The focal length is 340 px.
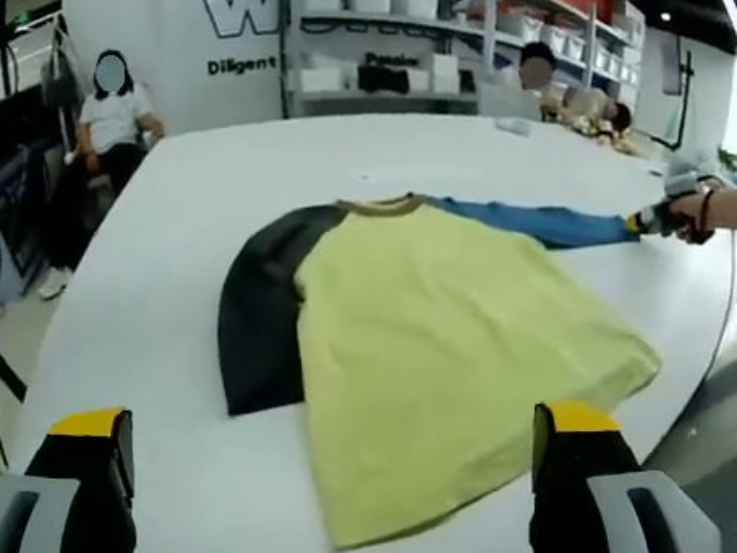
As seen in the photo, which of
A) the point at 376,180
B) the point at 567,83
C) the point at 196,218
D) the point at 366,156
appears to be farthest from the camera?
the point at 567,83

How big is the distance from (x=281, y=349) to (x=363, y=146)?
63.0cm

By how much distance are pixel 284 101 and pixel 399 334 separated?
259.2 centimetres

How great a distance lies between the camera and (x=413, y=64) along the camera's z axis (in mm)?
2596

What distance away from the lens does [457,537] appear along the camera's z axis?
0.168 metres

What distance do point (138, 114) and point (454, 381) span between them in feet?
7.216

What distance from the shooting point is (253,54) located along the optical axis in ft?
6.832

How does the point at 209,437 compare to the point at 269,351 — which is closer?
the point at 209,437

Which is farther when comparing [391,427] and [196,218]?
[196,218]

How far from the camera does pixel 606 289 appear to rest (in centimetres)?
37.9

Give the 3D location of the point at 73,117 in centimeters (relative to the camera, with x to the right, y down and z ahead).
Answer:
(-189.2, -101.6, 143.1)

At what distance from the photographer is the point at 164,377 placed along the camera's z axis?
248 mm

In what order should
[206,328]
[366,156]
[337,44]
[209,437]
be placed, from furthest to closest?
[337,44], [366,156], [206,328], [209,437]

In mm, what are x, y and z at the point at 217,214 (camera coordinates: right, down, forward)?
(-227, -92, 480)

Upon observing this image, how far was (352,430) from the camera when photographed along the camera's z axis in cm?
22.7

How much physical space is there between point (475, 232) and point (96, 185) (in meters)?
1.965

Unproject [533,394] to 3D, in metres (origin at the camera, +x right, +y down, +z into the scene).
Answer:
(0.138, 0.099, 0.251)

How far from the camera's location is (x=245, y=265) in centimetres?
32.2

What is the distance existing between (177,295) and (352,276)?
0.193 meters

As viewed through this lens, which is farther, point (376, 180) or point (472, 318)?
point (376, 180)

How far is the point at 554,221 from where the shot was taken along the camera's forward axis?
1.625 ft

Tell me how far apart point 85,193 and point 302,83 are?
146.4 cm

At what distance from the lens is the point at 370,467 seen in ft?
0.670
